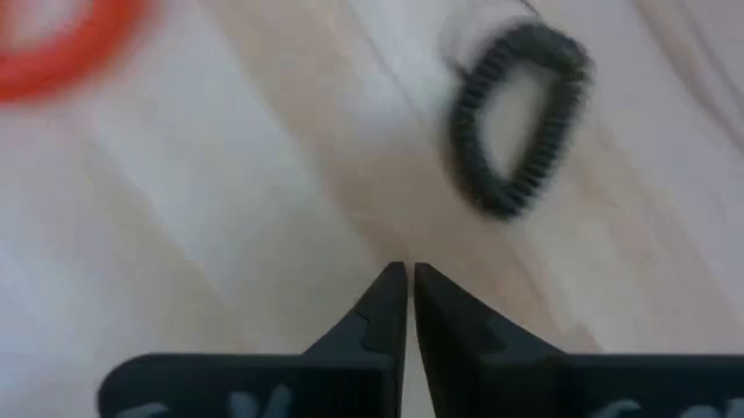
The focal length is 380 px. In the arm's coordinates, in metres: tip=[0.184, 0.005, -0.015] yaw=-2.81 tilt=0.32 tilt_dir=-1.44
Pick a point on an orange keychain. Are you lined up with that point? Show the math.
Orange keychain: at (40, 70)
Spot straight below the gripper: (409, 275)
Offset right in the picture ≈ -0.099 m
Offset up in the picture ≈ 0.055 m
Picture right, in the arm's axes = (cos(yaw), sin(yaw)) = (cos(-2.81), sin(-2.81)) = (-0.946, -0.326)
Picture up, in the arm's axes = (-sin(yaw), cos(yaw)) = (0.326, -0.946)
Move = offset right × picture right + offset up × picture up = -0.099 × (-0.946, -0.326) + 0.055 × (0.326, -0.946) = (0.112, -0.020) m
Target = tip + move = (0.184, 0.005) + (0.112, -0.020) = (0.296, -0.015) m
Distance to move = √(0.112² + (-0.020)²) = 0.114 m
Lined up (within 0.02 m)? 0.114 ≥ 0.02, so no
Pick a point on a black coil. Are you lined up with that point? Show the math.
Black coil: at (533, 44)
Spot straight below the gripper: (409, 275)
Offset right in the picture ≈ 0.035 m
Offset up in the picture ≈ 0.067 m
Picture right, in the arm's axes = (cos(yaw), sin(yaw)) = (cos(-2.81), sin(-2.81)) = (-0.946, -0.326)
Picture up, in the arm's axes = (-sin(yaw), cos(yaw)) = (0.326, -0.946)
Move = offset right × picture right + offset up × picture up = 0.035 × (-0.946, -0.326) + 0.067 × (0.326, -0.946) = (-0.011, -0.075) m
Target = tip + move = (0.184, 0.005) + (-0.011, -0.075) = (0.173, -0.070) m
Distance to move = √((-0.011)² + (-0.075)²) = 0.076 m
Lined up (within 0.02 m)? 0.076 ≥ 0.02, so no
